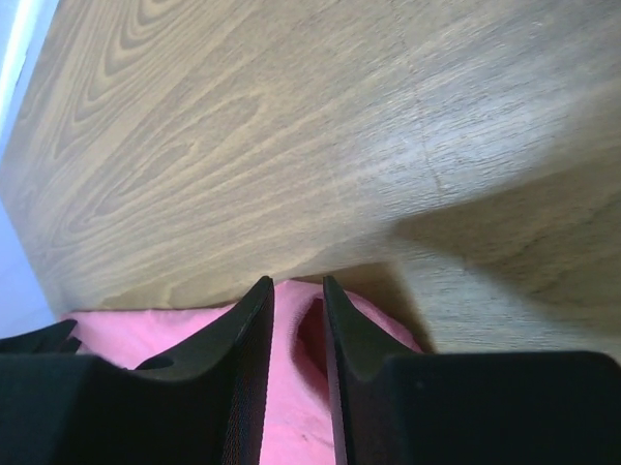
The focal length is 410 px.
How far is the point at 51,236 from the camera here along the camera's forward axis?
1.734 feet

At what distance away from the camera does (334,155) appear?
163mm

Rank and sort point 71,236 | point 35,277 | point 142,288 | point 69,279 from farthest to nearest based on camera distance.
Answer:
point 35,277 → point 69,279 → point 71,236 → point 142,288

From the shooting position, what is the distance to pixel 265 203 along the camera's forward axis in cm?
20.2

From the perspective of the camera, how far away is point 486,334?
0.14 metres

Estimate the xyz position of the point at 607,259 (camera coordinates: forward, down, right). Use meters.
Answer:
(0.110, 0.007, 0.081)

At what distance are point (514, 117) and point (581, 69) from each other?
1.9cm

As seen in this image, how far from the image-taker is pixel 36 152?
447 mm

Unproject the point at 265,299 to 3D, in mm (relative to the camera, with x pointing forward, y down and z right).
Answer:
(126, 21, -14)

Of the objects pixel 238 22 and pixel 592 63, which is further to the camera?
pixel 238 22

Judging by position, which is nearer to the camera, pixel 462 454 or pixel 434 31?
pixel 462 454

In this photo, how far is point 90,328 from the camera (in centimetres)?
51.6

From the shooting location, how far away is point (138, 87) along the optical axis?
0.824 feet

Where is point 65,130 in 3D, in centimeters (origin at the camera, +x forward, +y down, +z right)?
(36.4, -9.1, -22.0)

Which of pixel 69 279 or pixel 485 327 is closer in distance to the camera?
pixel 485 327

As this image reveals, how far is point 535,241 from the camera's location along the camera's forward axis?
0.12m

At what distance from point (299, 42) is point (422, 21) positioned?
5.1 cm

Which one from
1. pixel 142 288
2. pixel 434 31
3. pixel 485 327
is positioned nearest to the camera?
pixel 434 31

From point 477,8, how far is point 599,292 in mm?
87

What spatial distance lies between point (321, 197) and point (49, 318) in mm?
718

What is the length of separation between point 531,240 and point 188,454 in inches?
4.28

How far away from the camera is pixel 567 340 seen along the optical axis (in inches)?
4.89
